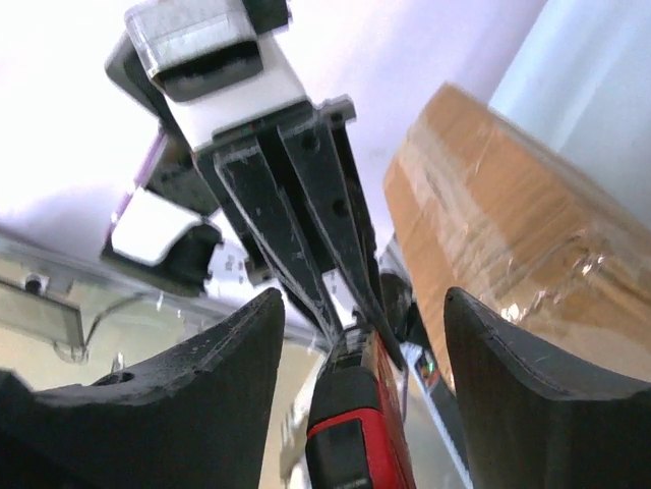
camera-nearest of the surface at 8,243 and the surface at 414,392 - the surface at 414,392
estimated depth of the surface at 486,64 - 77.9 centimeters
the surface at 414,392 distance from the surface at 8,243 - 71.4 centimeters
depth reading for the surface at 543,143 - 57.4 centimeters
farther item, the surface at 541,79 vs the surface at 563,269 - the surface at 541,79
